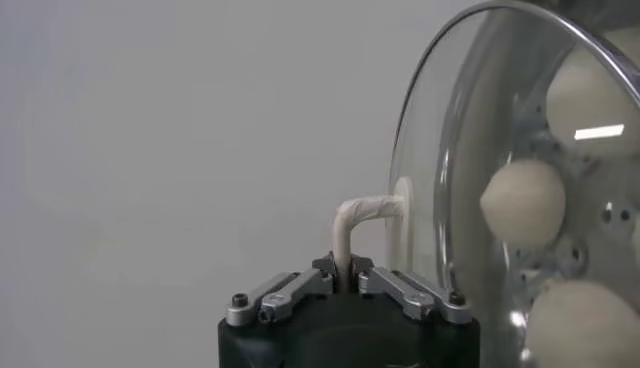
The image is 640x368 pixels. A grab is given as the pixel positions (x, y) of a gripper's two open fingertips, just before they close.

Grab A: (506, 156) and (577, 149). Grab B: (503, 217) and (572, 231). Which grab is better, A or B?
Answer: B

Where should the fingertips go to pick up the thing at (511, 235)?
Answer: [[513, 155], [553, 248]]

